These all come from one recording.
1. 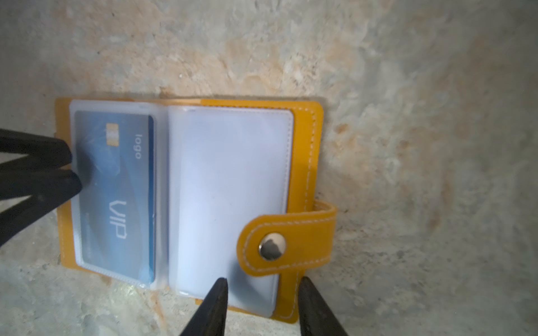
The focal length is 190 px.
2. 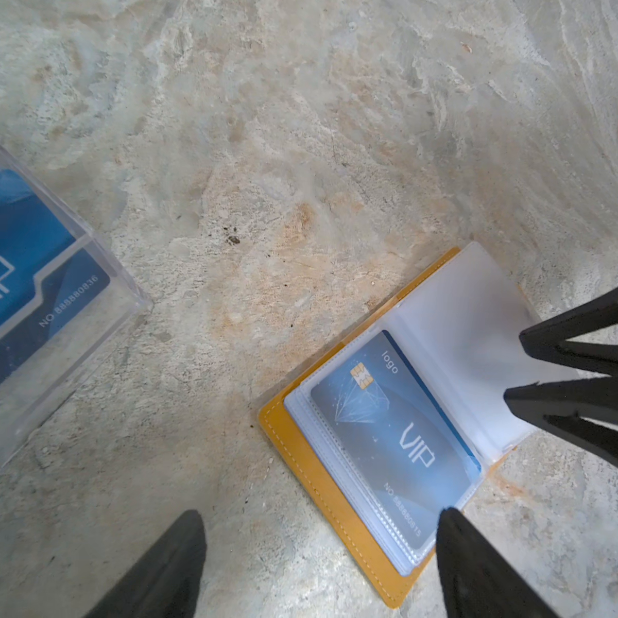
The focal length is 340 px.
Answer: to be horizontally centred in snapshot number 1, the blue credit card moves right.
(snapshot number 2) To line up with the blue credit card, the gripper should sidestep right.
